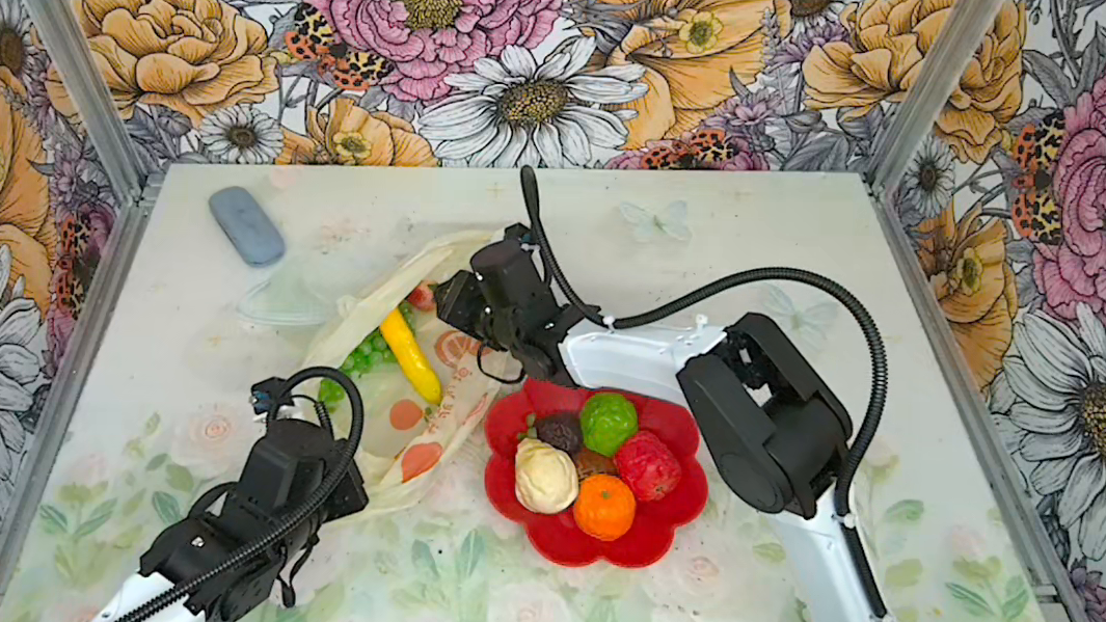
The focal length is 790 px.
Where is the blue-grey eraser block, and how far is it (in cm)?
(244, 224), 113.6 cm
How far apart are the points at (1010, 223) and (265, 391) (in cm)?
92.4
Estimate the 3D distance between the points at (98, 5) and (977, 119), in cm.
118.0
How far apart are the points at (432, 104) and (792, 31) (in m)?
0.517
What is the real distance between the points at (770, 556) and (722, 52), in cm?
66.0
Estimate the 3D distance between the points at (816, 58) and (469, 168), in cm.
53.4
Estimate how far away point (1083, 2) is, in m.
0.874
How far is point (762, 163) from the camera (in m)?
1.278
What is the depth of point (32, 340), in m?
1.013
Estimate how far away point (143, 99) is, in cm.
116.4
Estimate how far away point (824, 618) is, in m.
0.647
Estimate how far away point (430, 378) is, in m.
0.972
